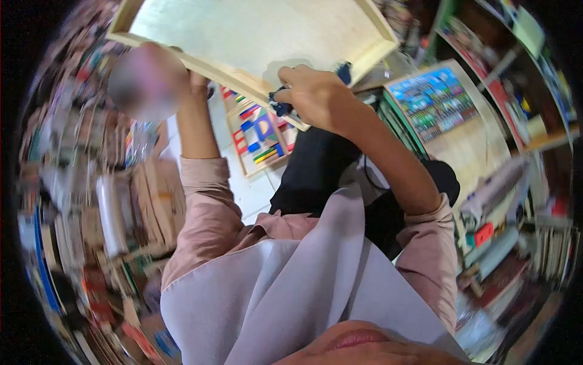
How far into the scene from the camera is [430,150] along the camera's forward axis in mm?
442

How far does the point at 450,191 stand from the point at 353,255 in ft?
1.161

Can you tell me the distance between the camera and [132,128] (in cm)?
105.1

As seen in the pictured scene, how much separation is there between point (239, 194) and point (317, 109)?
2.670 ft

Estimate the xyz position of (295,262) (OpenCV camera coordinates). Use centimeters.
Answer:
(-0.4, 8.6, 19.7)

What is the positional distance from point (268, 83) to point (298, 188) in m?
0.269

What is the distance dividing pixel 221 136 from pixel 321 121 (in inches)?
37.05

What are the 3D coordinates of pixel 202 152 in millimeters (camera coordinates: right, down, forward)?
(-158, -53, 272)

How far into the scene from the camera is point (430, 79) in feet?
1.455

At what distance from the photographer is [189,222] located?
235 millimetres

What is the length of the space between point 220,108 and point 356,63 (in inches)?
37.22

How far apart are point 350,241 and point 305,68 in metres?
0.241

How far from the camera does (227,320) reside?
127 millimetres

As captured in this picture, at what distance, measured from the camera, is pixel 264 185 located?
2.991 feet

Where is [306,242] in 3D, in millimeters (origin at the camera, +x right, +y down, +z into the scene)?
(9, 74, 231)

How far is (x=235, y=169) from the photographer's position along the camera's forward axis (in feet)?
3.125

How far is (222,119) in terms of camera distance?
0.972 meters

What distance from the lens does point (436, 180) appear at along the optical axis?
39.6cm
